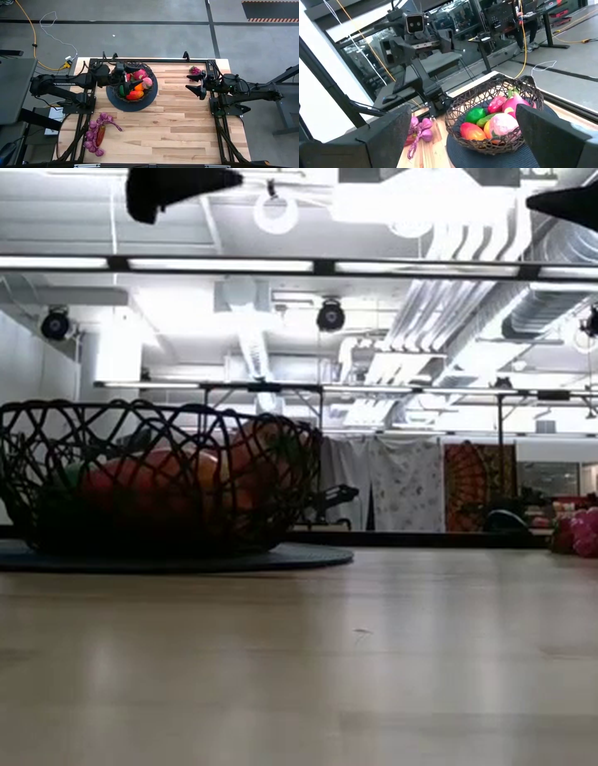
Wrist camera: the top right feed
### Measure the sideways offset of the pink fruit at (501, 125) from the jaws.
A: left 4.4 inches
B: right 4.4 inches
B: right 4.4 inches

### quick one: wrist camera frame, up or down for the fingers to point at the pink fruit at (501, 125)
A: down
B: up
A: down

### Quick check: fingertips to the pink fruit at (501, 125), along the approach axis, how far?
A: 5.3 inches
B: 8.3 inches
B: 8.3 inches

